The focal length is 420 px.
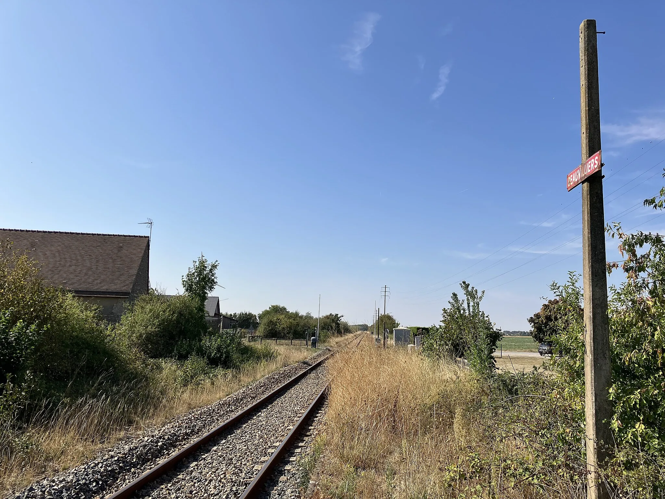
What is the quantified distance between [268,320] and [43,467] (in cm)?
5523

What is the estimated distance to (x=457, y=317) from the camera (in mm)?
12867

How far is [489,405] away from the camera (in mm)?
6883

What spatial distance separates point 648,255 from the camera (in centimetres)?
442

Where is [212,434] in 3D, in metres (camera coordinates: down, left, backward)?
(3.89, 2.52, -8.88)

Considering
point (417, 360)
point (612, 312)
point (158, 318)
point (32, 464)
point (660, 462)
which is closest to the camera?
point (660, 462)

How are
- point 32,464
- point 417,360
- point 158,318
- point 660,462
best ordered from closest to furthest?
point 660,462, point 32,464, point 417,360, point 158,318

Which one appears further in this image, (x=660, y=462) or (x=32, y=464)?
(x=32, y=464)

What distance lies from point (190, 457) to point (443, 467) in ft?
14.9

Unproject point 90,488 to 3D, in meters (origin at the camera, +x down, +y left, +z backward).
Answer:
(3.35, 3.40, -5.93)

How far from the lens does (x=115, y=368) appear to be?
529 inches

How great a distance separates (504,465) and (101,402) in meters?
9.01

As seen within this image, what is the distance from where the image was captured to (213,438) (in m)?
8.91

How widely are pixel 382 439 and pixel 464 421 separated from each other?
151cm

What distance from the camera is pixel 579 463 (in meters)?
4.51

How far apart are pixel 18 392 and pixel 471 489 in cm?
891

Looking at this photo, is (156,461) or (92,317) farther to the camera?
(92,317)

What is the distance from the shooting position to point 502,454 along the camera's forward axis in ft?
17.4

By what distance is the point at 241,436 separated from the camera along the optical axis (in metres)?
9.14

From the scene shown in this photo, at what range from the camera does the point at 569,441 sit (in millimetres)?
4715

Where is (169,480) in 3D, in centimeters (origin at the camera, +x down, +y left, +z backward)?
(353, 249, -645)

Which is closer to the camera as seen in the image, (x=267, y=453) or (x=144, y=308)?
(x=267, y=453)

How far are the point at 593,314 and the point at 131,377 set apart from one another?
1343 cm
